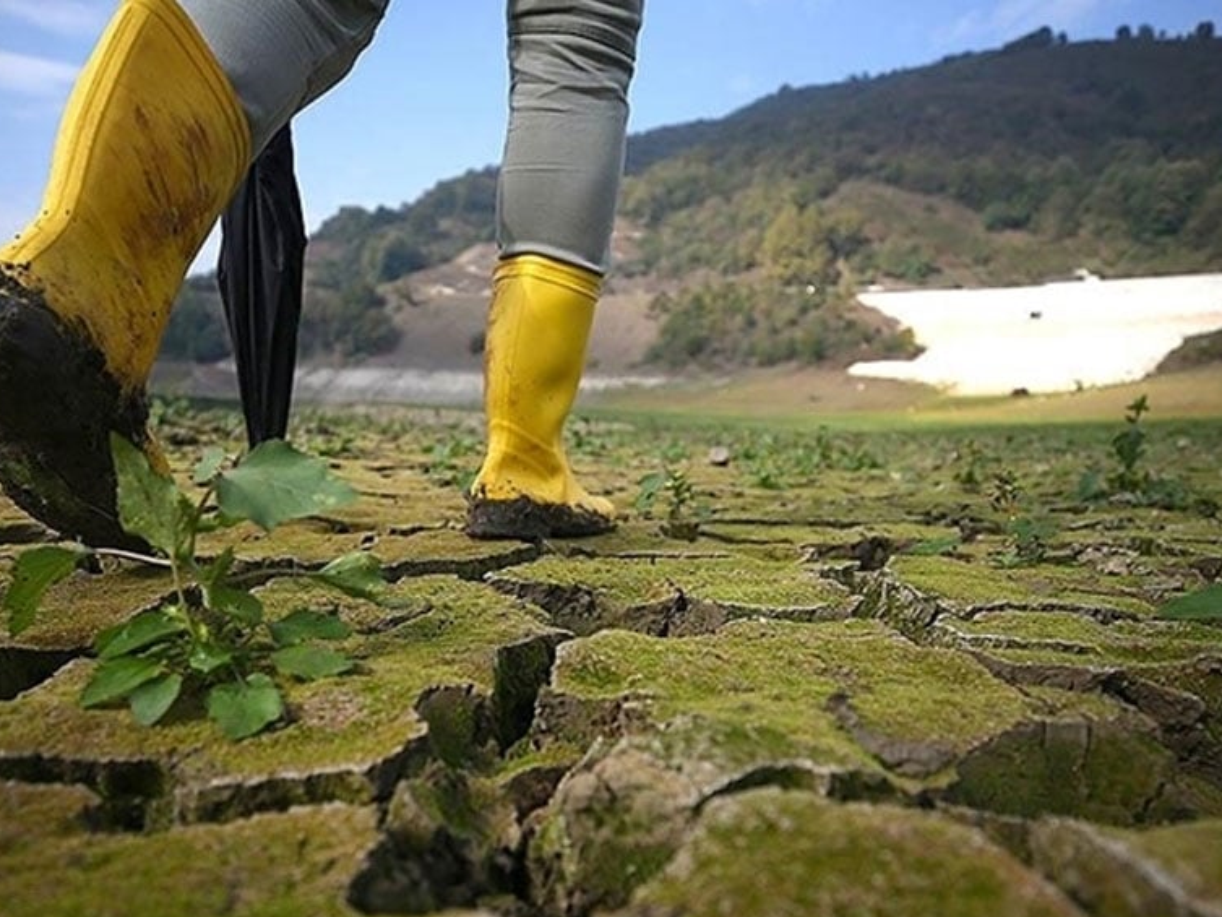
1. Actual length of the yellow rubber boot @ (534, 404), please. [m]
0.340 metres end to end.
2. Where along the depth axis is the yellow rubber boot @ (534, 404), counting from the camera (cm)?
Looks like 162.4 centimetres.
